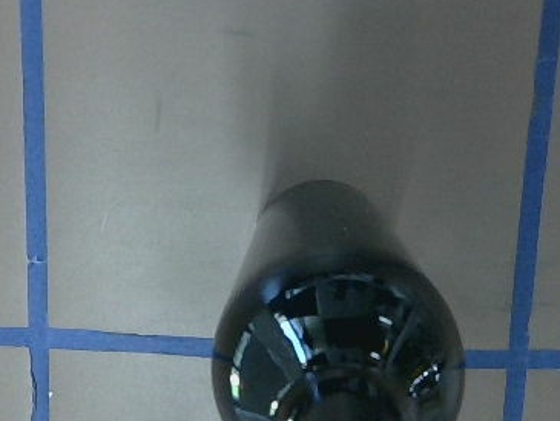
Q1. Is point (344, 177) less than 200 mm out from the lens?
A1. No

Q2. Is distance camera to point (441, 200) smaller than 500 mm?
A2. Yes

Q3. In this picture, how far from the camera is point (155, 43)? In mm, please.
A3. 330 mm

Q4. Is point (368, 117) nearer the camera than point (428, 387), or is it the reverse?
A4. Point (428, 387)

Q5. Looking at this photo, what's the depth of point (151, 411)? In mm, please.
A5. 365 mm

